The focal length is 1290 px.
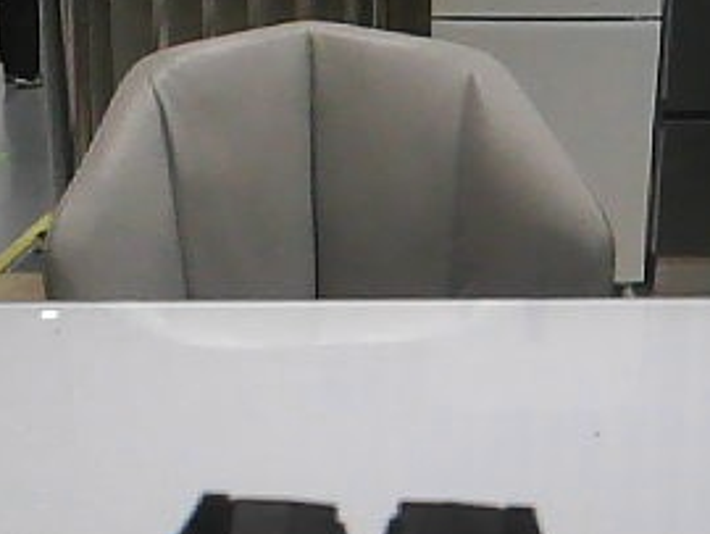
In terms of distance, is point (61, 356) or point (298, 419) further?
point (61, 356)

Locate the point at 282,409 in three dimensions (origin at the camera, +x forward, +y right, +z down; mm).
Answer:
(721, -41, 80)

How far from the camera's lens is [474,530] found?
0.11 meters

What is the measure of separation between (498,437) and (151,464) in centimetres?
18.2

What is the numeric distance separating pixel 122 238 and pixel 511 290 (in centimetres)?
33.8

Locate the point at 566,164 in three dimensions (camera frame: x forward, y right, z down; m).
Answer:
(1.140, 0.187, -0.090)

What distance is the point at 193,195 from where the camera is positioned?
114.6cm

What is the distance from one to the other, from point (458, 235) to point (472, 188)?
0.04 metres

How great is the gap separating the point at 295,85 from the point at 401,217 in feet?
0.51

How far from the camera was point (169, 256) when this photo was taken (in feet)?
3.69

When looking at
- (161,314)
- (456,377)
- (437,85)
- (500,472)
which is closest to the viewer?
(500,472)

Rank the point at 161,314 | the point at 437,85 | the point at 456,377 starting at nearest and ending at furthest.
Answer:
the point at 456,377, the point at 161,314, the point at 437,85

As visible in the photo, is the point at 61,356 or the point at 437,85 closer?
the point at 61,356

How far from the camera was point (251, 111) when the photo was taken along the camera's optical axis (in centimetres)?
117.3

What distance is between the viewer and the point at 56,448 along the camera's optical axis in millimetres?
670

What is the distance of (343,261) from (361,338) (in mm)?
351

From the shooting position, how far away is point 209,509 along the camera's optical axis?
110mm

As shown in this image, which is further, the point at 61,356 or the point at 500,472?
the point at 61,356

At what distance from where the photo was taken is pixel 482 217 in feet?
3.76

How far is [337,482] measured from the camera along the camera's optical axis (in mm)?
629

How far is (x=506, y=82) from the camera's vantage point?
119.1cm

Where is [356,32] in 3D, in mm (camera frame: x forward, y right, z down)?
(1228, 1, -221)

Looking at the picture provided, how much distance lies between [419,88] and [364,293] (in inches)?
7.63
